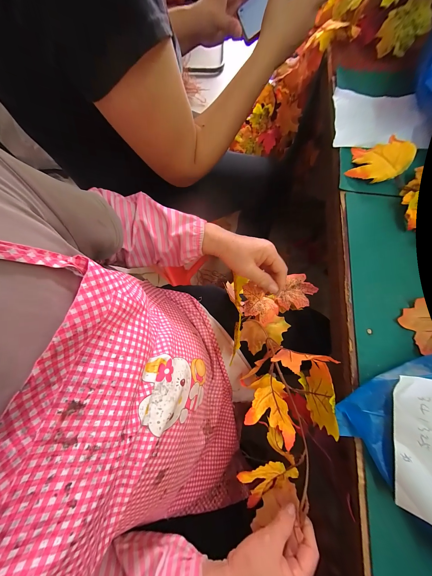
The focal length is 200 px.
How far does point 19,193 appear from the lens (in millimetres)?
147

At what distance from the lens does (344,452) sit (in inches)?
10.48

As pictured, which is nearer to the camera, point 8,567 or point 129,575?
point 8,567

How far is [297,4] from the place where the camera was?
0.30 m

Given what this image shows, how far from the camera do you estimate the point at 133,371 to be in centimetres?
16.2

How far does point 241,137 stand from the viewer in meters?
0.89

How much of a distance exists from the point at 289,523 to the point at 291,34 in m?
0.70

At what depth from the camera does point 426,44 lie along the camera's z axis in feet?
1.37

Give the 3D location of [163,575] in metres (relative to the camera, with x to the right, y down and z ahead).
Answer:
(-0.059, 0.320, 0.224)

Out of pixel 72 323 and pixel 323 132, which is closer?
pixel 72 323

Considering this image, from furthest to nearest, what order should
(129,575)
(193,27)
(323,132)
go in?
(323,132) → (193,27) → (129,575)

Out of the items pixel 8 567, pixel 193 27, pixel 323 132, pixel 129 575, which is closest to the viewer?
pixel 8 567

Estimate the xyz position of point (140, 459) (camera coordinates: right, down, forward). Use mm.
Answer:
(-69, 156, 183)

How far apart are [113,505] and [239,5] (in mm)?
765

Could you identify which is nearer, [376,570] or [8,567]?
[8,567]

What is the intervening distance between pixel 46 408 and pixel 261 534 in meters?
0.31

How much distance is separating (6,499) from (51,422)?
3.3 cm

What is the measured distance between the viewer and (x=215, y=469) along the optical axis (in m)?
0.35

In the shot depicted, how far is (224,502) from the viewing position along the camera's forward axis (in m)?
0.36

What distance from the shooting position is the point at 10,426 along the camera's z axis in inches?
4.02

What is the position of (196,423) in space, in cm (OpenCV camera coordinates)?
(-2.6, 17.9, 26.6)

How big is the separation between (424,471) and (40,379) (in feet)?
1.18

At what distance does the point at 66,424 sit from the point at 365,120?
25.17 inches
